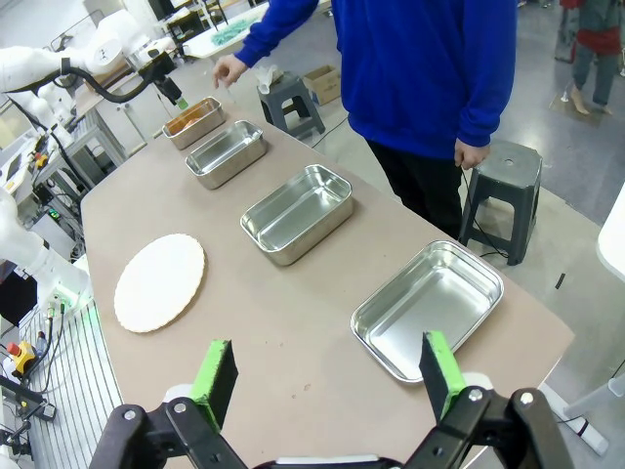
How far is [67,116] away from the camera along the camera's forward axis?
1884 millimetres

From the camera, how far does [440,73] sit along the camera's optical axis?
2.062ft

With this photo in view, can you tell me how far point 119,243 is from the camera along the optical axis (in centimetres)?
77.6

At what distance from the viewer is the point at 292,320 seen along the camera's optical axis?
1.711ft

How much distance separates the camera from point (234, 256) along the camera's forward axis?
25.00 inches

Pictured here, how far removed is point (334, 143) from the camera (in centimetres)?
223.9

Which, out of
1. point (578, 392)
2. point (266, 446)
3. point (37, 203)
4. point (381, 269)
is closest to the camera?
point (266, 446)

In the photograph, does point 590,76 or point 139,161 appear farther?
point 590,76

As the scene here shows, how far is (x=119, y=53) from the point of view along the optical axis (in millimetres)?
707

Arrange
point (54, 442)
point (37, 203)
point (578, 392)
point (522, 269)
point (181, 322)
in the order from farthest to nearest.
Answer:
point (37, 203) → point (522, 269) → point (578, 392) → point (54, 442) → point (181, 322)

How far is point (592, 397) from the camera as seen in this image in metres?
0.721

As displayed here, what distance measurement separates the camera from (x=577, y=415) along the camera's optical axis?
2.794ft

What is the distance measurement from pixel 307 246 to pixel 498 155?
1.010 metres

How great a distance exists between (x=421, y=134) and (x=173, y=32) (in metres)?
4.091

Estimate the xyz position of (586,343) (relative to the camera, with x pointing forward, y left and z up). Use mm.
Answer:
(1034, -1056, -394)

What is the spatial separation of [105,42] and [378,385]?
0.936m

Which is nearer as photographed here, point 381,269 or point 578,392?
point 381,269

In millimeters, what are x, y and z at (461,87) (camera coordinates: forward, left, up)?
(640, -307, 319)

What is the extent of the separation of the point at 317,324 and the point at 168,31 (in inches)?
173.27

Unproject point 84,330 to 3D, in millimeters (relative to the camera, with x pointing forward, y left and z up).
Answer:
(825, 641, -250)

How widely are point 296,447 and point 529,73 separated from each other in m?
2.883

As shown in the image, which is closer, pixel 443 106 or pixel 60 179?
pixel 443 106

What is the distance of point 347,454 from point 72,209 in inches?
102.49
